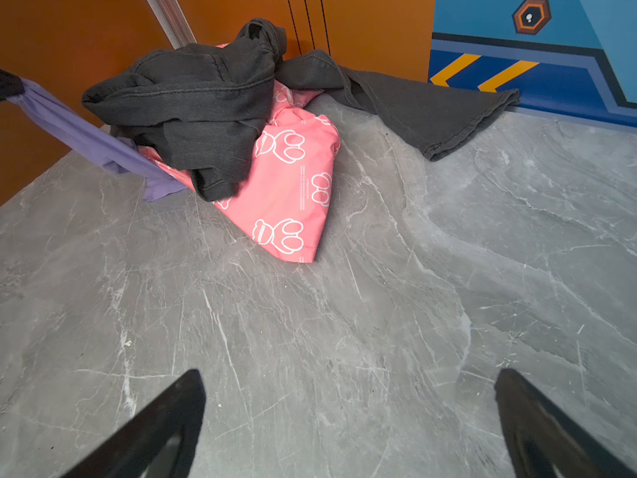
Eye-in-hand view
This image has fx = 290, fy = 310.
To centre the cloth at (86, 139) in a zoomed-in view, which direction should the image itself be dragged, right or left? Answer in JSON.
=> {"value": "right"}
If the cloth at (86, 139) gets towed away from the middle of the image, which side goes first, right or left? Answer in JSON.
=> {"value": "left"}
